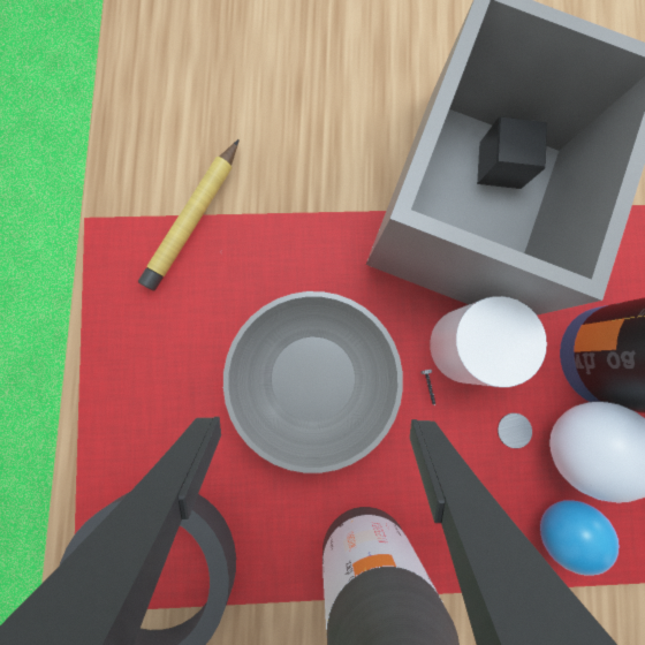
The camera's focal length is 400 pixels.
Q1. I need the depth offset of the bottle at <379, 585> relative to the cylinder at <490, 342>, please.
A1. -5.4cm

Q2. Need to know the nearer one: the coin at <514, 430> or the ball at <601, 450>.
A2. the ball

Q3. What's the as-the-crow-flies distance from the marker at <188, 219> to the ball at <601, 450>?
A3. 28.1cm

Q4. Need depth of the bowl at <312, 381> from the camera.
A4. 26.3cm

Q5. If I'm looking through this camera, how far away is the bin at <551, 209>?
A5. 26.2cm

